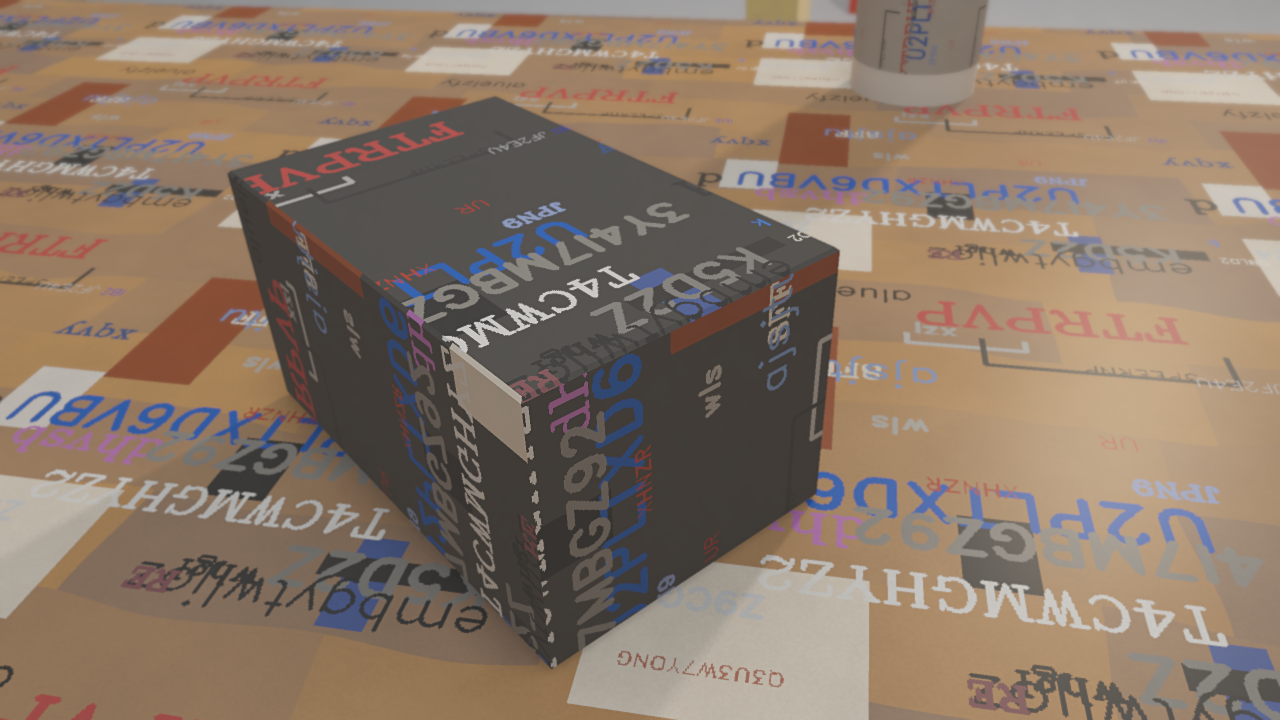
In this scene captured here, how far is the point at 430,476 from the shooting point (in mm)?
216

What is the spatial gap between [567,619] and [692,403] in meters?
0.05

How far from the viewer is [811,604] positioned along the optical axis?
217 mm

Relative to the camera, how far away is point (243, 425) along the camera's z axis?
0.903 feet

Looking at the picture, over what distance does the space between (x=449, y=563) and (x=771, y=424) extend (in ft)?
0.26

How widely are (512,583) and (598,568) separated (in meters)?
0.02

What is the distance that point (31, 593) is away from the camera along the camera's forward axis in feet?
0.74

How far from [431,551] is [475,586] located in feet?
0.06

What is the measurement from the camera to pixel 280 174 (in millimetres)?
246

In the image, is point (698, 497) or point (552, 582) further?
point (698, 497)

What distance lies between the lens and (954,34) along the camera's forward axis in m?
0.45

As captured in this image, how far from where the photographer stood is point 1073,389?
0.28 m

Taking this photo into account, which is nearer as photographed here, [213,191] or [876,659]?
[876,659]

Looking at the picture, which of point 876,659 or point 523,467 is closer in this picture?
point 523,467

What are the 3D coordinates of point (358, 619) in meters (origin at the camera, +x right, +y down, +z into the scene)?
(-0.061, 0.056, 0.216)

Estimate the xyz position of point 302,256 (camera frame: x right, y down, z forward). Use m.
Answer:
(-0.077, -0.024, 0.227)

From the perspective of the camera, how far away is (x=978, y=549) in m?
0.23

